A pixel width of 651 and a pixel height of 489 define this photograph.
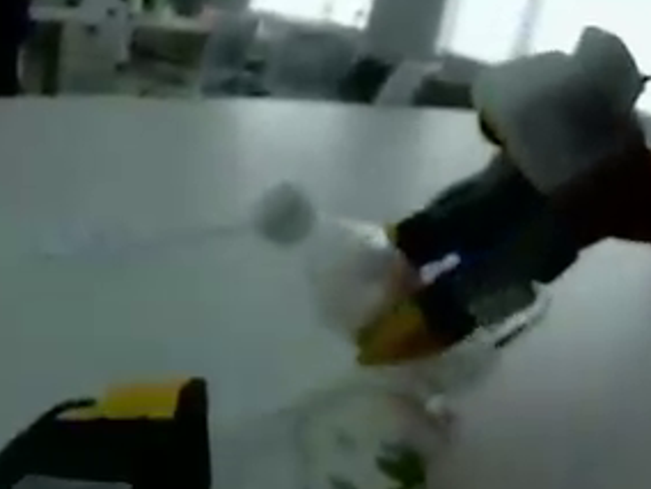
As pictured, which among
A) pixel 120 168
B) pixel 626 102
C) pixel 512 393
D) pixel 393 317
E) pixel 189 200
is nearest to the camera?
pixel 626 102

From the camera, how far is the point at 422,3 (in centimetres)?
278.3

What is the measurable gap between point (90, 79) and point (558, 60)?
121.09 inches

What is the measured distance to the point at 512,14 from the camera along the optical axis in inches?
92.68

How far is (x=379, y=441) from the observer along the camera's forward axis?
7.41 inches

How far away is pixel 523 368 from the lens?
0.346m

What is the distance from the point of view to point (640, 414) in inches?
11.46

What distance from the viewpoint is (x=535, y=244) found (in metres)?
0.216

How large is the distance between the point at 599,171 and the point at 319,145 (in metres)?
0.684

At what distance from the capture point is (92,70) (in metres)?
2.650

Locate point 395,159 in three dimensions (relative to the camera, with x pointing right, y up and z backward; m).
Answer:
(0.124, 0.151, -0.855)

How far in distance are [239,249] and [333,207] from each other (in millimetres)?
170

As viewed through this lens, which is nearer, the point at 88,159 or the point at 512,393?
the point at 512,393

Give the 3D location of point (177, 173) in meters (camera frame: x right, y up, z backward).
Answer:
(-0.195, 0.083, -0.606)

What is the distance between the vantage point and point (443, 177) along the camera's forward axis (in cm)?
80.0

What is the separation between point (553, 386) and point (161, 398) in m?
0.312

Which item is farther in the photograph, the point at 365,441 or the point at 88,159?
the point at 88,159

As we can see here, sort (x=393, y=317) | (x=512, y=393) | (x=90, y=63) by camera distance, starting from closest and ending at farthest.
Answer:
(x=393, y=317)
(x=512, y=393)
(x=90, y=63)

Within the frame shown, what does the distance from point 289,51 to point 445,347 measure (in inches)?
105.20

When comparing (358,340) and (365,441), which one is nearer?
(365,441)

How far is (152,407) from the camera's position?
96mm

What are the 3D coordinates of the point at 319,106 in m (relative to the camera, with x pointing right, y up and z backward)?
(-0.023, 0.341, -1.199)

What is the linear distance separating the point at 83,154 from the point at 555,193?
0.597 metres
